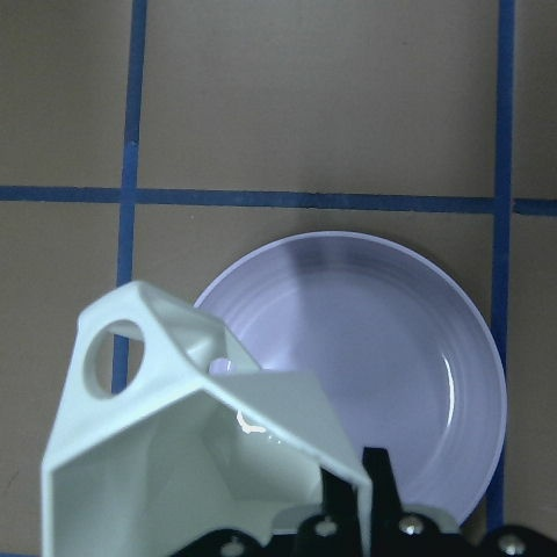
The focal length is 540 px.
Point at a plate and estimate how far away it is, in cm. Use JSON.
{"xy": [351, 308], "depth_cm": 33.2}
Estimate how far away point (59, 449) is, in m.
0.139
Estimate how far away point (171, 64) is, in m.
0.347
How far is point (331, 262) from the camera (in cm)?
32.5
